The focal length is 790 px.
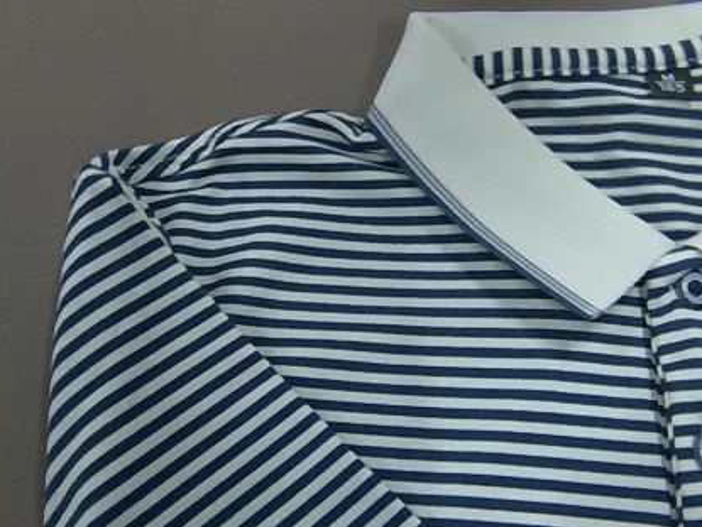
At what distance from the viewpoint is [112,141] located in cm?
27.9

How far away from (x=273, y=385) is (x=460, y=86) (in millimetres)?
116

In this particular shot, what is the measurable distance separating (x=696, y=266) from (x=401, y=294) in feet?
0.295

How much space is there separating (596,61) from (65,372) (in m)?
0.200

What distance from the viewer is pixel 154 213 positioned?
256mm

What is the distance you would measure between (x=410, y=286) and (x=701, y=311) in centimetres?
8.7

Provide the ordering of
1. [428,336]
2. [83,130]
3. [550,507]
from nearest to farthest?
[550,507]
[428,336]
[83,130]

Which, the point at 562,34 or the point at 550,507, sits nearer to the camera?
the point at 550,507

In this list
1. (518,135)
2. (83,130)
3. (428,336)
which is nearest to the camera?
(428,336)

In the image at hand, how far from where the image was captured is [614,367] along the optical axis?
231mm

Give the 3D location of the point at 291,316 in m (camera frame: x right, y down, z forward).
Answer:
(-0.018, 0.016, 0.243)

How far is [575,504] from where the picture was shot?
0.214 metres

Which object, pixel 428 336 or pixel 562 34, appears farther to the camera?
pixel 562 34

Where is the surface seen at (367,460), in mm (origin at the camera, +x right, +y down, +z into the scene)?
(5, 56, 223)

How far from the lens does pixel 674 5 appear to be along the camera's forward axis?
281 millimetres

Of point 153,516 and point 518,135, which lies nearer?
point 153,516

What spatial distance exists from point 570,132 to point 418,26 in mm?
63

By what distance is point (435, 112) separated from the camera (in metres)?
0.260

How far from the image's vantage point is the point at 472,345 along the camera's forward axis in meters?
0.235

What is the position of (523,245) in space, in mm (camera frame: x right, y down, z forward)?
(53, -5, 242)

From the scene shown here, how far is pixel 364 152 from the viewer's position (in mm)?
265

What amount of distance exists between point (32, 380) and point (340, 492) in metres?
0.103

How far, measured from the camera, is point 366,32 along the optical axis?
292mm
